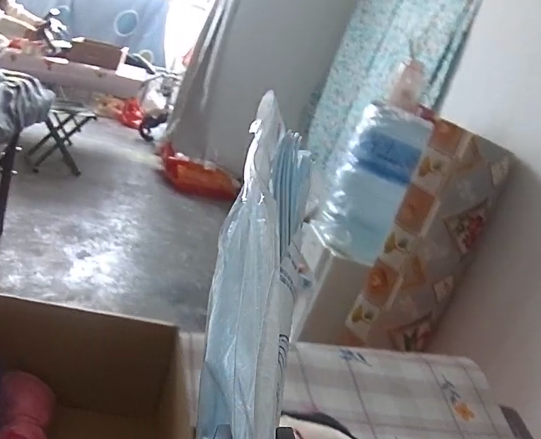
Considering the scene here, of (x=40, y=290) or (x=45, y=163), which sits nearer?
(x=40, y=290)

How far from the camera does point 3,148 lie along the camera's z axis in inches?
56.78

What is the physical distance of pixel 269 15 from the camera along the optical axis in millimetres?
2641

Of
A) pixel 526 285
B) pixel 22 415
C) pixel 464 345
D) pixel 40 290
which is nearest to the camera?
pixel 22 415

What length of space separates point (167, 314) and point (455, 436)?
1.023 metres

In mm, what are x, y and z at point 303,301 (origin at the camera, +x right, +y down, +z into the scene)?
(93, 227, 1469)

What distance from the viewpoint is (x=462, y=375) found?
75.7 cm

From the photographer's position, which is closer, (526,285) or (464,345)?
(526,285)

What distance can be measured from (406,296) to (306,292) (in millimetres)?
381

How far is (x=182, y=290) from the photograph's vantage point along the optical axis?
1.660 m

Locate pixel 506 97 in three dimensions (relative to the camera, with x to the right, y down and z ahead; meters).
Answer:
(0.594, -0.330, 1.242)

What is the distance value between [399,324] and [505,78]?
27.47 inches

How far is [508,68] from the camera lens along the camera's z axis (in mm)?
1264

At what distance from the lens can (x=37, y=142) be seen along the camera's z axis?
2.389 meters

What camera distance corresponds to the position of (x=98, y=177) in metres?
2.399

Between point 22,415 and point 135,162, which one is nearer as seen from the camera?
point 22,415

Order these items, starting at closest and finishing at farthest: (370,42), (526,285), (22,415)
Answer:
(22,415)
(526,285)
(370,42)

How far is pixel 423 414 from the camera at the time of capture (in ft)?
2.113

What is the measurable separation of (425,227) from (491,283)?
0.195m

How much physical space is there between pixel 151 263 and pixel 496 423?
1.327 meters

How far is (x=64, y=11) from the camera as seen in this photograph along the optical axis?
3.549 metres

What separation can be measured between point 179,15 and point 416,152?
2892mm

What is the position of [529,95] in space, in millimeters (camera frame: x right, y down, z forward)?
(613, -322, 1151)
